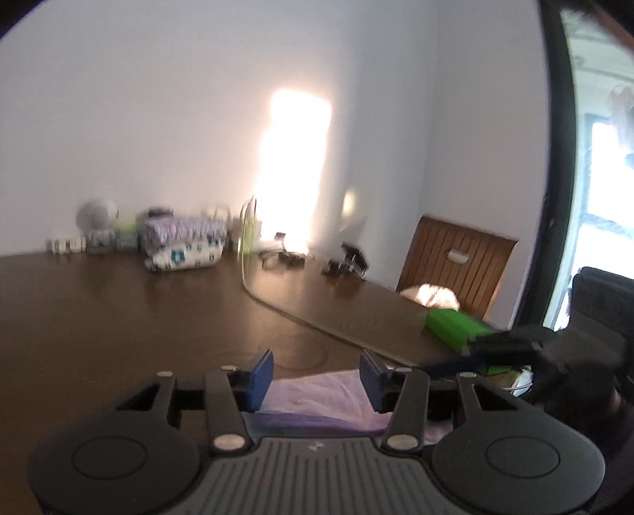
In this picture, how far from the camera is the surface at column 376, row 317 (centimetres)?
47.2 cm
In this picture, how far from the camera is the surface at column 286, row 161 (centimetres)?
87.4 cm
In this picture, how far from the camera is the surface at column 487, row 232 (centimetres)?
84.8 cm
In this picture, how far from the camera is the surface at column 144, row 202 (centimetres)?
66.6 cm
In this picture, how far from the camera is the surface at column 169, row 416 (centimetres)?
7.2 cm
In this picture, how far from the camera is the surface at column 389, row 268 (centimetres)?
134.3 cm
